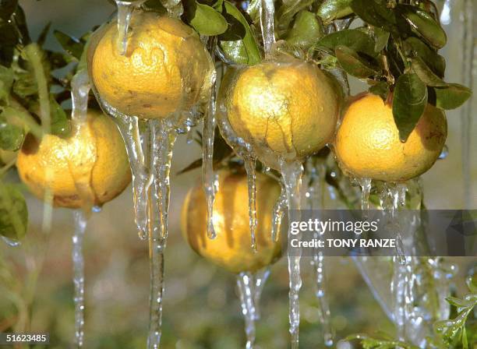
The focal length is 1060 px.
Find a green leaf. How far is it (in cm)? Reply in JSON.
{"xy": [408, 103], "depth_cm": 60.7}
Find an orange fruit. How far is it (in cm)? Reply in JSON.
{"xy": [150, 66], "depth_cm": 60.8}
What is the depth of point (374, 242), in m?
0.811
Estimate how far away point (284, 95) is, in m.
0.629
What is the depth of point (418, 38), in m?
0.626
